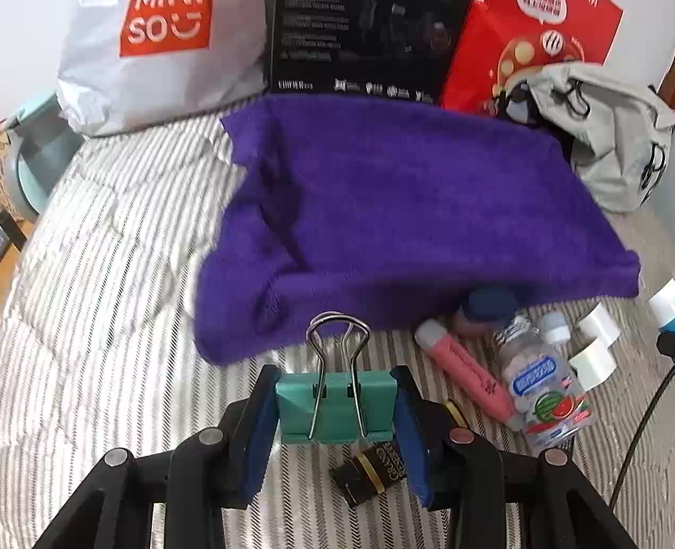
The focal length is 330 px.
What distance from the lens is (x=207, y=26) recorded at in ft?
0.681

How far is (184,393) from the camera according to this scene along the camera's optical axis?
0.503 feet

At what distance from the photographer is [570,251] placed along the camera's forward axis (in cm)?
25.0

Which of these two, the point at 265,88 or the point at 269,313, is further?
the point at 265,88

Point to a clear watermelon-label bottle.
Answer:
[545, 390]

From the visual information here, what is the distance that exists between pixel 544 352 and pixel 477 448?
0.389 ft

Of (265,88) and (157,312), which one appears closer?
(157,312)

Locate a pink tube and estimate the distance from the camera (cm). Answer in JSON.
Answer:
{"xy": [465, 369], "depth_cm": 17.0}

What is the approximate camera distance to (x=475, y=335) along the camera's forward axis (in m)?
0.188

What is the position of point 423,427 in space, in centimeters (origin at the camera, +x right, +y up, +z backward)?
(2.2, -3.9, -7.6)

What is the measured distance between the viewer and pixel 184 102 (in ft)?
0.895

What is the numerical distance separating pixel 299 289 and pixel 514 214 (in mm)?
220

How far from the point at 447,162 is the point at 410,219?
0.338 ft

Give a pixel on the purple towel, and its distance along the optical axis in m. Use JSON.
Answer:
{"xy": [394, 220], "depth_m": 0.236}

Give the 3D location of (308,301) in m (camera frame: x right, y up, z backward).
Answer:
(-0.014, -0.013, -0.162)

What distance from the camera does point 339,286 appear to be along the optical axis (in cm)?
16.1

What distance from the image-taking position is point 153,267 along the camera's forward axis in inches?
7.72

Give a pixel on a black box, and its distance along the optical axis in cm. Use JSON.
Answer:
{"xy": [367, 13], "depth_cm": 26.4}

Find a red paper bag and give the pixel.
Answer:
(537, 13)

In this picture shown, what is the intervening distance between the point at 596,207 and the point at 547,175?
7.8cm

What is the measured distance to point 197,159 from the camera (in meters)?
0.265

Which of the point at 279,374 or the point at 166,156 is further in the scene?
the point at 166,156

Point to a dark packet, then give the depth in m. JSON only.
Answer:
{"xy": [367, 470], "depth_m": 0.135}
